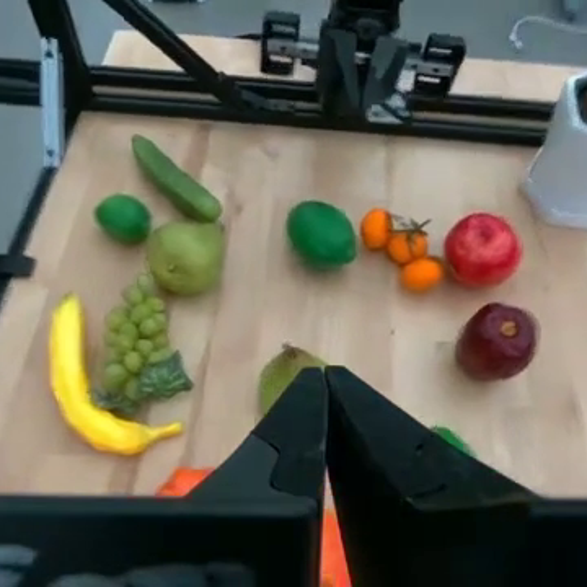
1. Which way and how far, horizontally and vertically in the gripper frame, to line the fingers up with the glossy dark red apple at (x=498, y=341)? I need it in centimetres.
19.5 centimetres to the right, then 14.9 centimetres down
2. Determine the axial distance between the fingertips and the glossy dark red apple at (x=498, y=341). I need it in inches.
Approximately 13.2 inches
